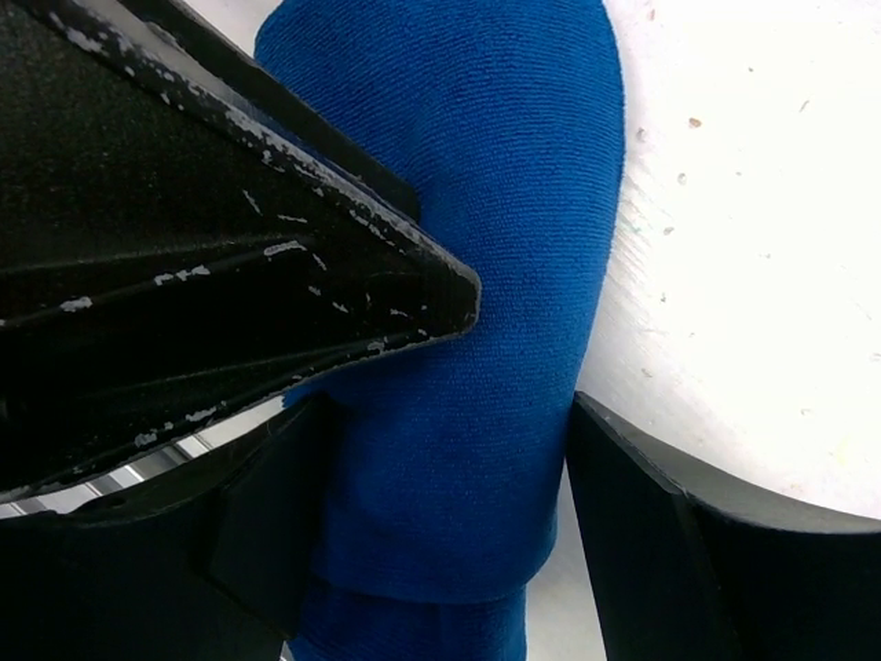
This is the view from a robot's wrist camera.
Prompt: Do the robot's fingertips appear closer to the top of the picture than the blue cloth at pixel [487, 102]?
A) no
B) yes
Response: A)

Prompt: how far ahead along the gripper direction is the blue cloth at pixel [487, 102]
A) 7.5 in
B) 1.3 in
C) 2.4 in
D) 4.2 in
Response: B)

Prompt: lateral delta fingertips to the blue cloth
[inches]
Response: right by 0.4 in

